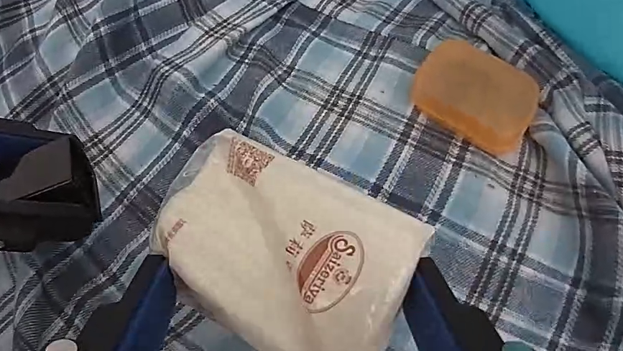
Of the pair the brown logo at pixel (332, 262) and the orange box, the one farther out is the orange box.
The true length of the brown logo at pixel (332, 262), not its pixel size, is 2 cm.
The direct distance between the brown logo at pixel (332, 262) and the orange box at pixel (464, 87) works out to 13 cm.
